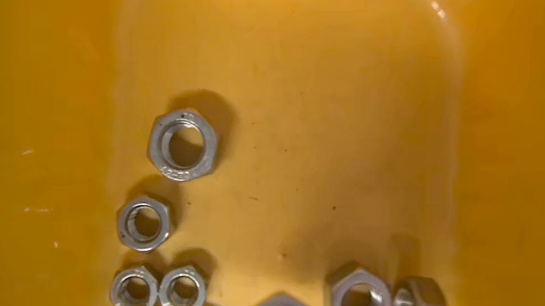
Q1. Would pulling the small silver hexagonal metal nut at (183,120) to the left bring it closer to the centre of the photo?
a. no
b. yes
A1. a. no

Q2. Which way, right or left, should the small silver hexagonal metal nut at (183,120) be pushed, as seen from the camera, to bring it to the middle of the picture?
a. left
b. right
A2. b. right

